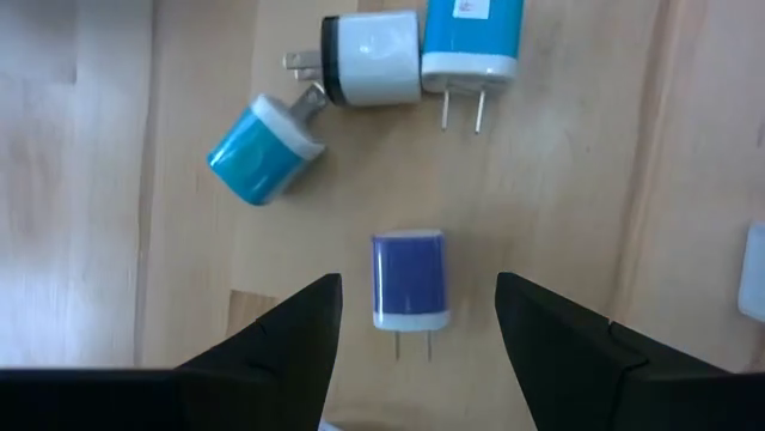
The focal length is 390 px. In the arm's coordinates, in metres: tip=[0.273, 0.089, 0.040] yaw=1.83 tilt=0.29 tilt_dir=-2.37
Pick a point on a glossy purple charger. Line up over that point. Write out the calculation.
Glossy purple charger: at (408, 279)
Spot straight below the gripper: (426, 267)
Offset right in the image ≈ -0.006 m
Offset up in the image ≈ -0.005 m
Image right, in the arm's axes = (cos(yaw), sin(yaw)) = (cos(1.83), sin(1.83)) = (-0.256, 0.967)
Image up, in the arm's axes = (-sin(yaw), cos(yaw)) = (-0.967, -0.256)
Move = offset right * image right + offset up * image up = -0.006 * (-0.256, 0.967) + (-0.005) * (-0.967, -0.256) = (0.006, -0.005) m
Goal = tip + move = (0.273, 0.089) + (0.006, -0.005) = (0.279, 0.084) m
Distance to move = sqrt(0.006^2 + (-0.005)^2) = 0.008 m
Lined up before the move (within 0.02 m)? 0.008 < 0.02, so yes
